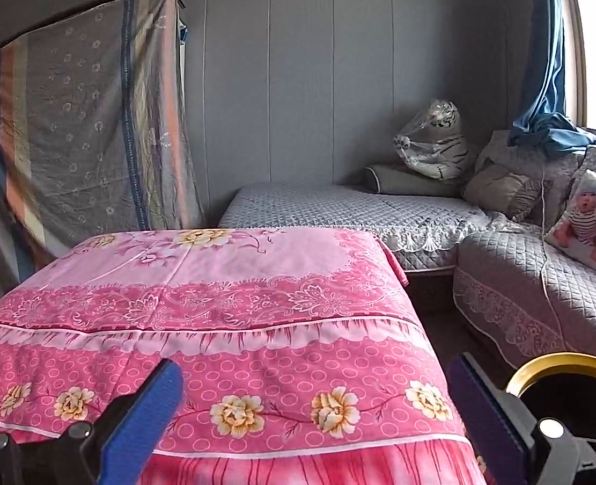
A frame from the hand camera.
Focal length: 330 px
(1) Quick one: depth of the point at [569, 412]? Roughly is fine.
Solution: In camera coordinates, the point at [569, 412] has a depth of 0.29 m.
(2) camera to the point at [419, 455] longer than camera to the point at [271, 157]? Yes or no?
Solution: no
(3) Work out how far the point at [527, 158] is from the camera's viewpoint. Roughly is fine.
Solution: From the lens, the point at [527, 158] is about 1.45 m away.
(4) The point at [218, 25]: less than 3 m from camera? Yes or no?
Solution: yes
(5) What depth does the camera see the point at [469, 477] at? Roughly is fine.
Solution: The distance from the camera to the point at [469, 477] is 0.18 m.
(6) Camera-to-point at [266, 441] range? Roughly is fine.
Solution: In this image, the depth of the point at [266, 441] is roughly 0.22 m.
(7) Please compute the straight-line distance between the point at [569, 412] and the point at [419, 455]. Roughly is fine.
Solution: The vector from the point at [569, 412] to the point at [419, 455] has a length of 0.31 m.
